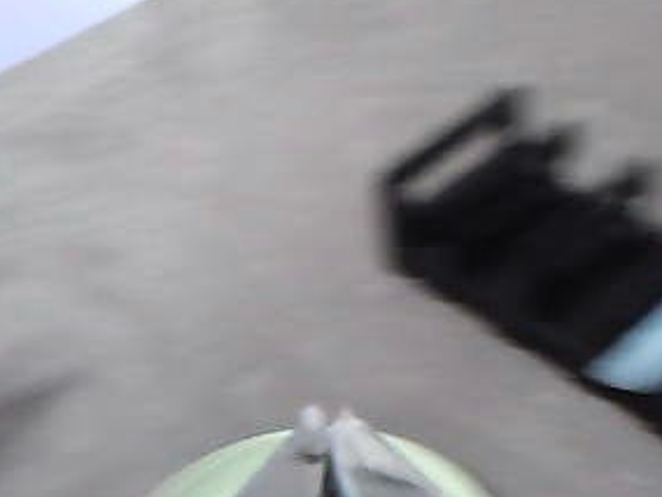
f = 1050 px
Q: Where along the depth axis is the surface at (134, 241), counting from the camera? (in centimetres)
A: 73.3 centimetres
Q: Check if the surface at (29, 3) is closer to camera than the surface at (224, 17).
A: Nope
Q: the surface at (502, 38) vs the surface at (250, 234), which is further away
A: The surface at (502, 38)
